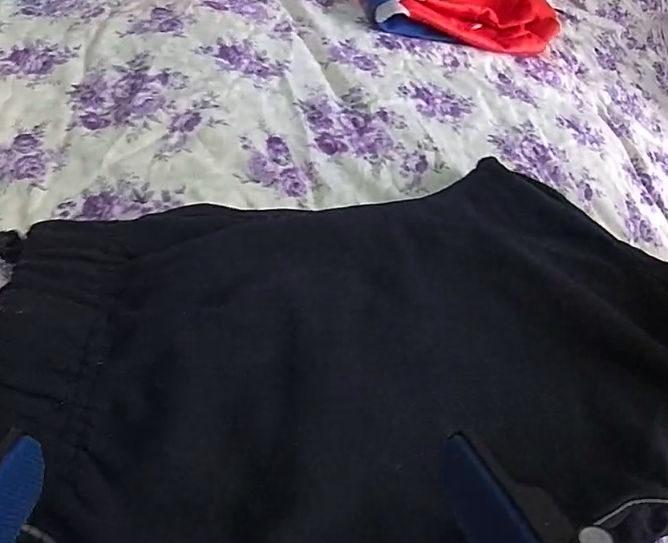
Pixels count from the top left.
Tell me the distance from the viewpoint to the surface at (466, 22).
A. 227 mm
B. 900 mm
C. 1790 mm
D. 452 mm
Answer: D
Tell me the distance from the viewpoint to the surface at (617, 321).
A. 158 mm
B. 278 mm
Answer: B
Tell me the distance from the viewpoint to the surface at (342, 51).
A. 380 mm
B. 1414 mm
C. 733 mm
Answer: A
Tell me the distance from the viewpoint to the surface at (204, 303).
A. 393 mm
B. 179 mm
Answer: B
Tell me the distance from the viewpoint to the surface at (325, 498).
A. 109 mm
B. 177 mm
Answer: B
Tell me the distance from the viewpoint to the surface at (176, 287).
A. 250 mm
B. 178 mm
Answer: B
